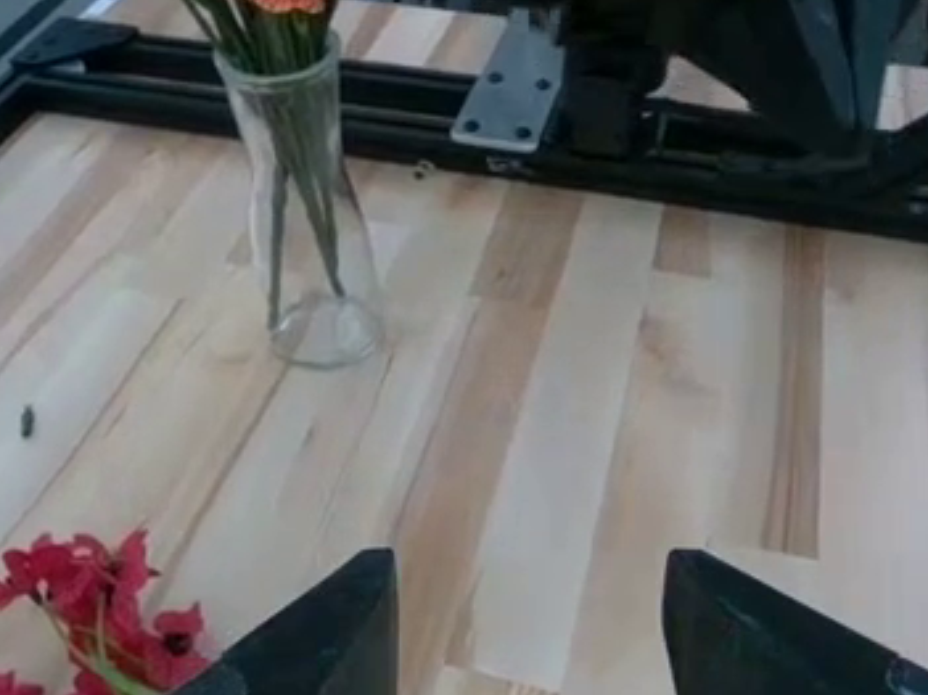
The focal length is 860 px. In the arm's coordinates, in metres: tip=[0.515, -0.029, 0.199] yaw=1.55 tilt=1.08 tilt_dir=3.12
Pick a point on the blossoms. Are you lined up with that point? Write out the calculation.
Blossoms: at (75, 654)
Where the gripper would land if lowered straight down: below the image
Error right in the image: about -0.136 m
Error up in the image: about 0.080 m
Image right, in the arm's axes = (cos(yaw), sin(yaw)) = (cos(1.55), sin(1.55)) = (0.021, 1.000)
Image up, in the arm's axes = (-sin(yaw), cos(yaw)) = (-1.000, 0.021)
Move = error right * image right + error up * image up = -0.136 * (0.021, 1.000) + 0.080 * (-1.000, 0.021) = (-0.083, -0.134) m
Goal = tip + move = (0.515, -0.029) + (-0.083, -0.134) = (0.432, -0.163) m
Length of the move = sqrt((-0.083)^2 + (-0.134)^2) = 0.158 m
Lined up (within 0.02 m)? 0.158 >= 0.02, so no
